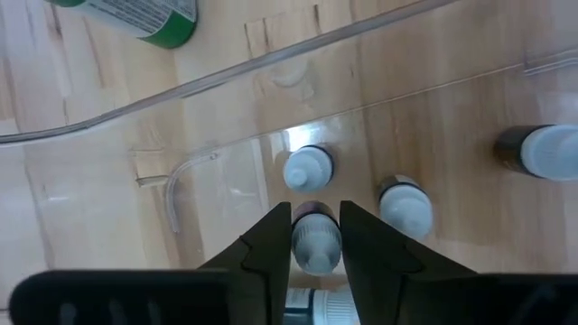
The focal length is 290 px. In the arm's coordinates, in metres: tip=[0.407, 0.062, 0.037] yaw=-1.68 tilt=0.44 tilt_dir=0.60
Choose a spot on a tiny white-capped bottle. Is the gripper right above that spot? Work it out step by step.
Tiny white-capped bottle: pixel (308, 170)
Spot straight below the gripper: (318, 216)
Gap right in the image ≈ -0.003 m
Gap up in the image ≈ 0.018 m
Image right, in the arm's axes = (cos(yaw), sin(yaw)) = (cos(-1.68), sin(-1.68)) = (-0.109, -0.994)
Image up, in the arm's axes = (-sin(yaw), cos(yaw)) = (0.994, -0.109)
Move = gap right * image right + gap up * image up = -0.003 * (-0.109, -0.994) + 0.018 * (0.994, -0.109) = (0.018, 0.001) m
Goal = tip + move = (0.407, 0.062) + (0.018, 0.001) = (0.425, 0.063) m
Distance to move = sqrt(0.018^2 + 0.001^2) = 0.018 m
Lined up (within 0.02 m)? 0.018 < 0.02, so yes
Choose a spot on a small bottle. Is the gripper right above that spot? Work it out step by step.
Small bottle: pixel (535, 148)
Spot straight below the gripper: (318, 216)
Gap right in the image ≈ 0.072 m
Gap up in the image ≈ 0.025 m
Image right, in the arm's axes = (cos(yaw), sin(yaw)) = (cos(-1.68), sin(-1.68)) = (-0.109, -0.994)
Image up, in the arm's axes = (-sin(yaw), cos(yaw)) = (0.994, -0.109)
Move = gap right * image right + gap up * image up = 0.072 * (-0.109, -0.994) + 0.025 * (0.994, -0.109) = (0.017, -0.074) m
Goal = tip + move = (0.407, 0.062) + (0.017, -0.074) = (0.424, -0.012) m
Distance to move = sqrt(0.017^2 + (-0.074)^2) = 0.076 m
Lined up (within 0.02 m)? 0.076 >= 0.02, so no
